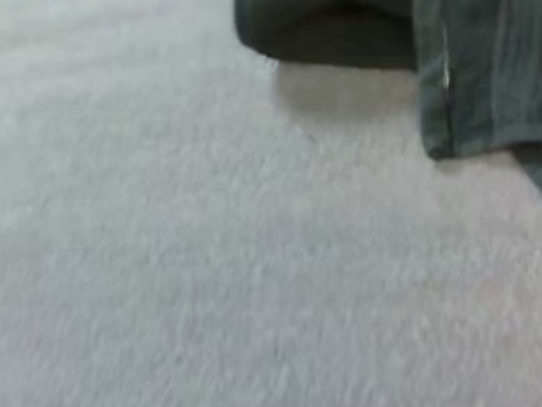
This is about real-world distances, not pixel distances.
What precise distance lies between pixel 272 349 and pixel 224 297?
0.140ft

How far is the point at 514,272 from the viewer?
455mm

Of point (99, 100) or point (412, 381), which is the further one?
point (99, 100)

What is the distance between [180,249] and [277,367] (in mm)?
96

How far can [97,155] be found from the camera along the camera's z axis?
59.8 centimetres

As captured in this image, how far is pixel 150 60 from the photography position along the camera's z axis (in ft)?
2.05

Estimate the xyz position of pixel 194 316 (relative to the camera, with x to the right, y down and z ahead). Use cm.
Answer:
(-3.8, 5.7, 50.8)

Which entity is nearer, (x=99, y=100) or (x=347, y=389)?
(x=347, y=389)

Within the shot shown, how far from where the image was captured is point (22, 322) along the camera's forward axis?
0.54 m

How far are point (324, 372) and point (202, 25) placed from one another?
25.5 cm

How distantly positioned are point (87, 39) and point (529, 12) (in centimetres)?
29.2

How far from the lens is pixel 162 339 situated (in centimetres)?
50.6

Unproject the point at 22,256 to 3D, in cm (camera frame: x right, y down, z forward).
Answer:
(-14.1, 3.0, 57.7)

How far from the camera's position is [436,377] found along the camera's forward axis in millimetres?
442

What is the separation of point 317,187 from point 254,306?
0.07 meters

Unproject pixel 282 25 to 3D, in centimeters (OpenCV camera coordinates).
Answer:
(0.6, -9.6, 54.9)

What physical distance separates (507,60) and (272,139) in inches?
5.18

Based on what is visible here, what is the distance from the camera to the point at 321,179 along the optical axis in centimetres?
52.6

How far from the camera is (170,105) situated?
598 millimetres

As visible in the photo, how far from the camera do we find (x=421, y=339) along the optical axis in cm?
45.4
